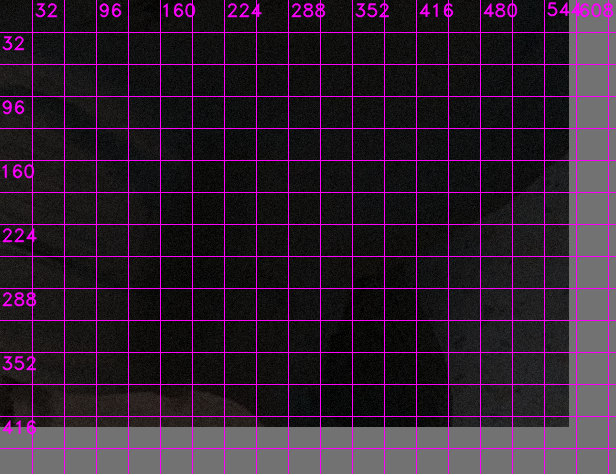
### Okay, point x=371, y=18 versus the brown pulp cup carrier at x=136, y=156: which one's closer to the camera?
the brown pulp cup carrier at x=136, y=156

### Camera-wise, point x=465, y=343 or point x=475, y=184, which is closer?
point x=475, y=184

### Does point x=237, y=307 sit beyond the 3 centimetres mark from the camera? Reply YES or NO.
YES

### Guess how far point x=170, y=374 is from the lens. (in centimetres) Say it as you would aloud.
eight centimetres

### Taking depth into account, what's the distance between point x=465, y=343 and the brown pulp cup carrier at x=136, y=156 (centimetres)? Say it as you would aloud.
eleven centimetres

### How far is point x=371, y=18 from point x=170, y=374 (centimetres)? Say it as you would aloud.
five centimetres

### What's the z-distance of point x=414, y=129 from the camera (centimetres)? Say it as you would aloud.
seven centimetres

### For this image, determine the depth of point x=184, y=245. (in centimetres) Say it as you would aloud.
eight centimetres

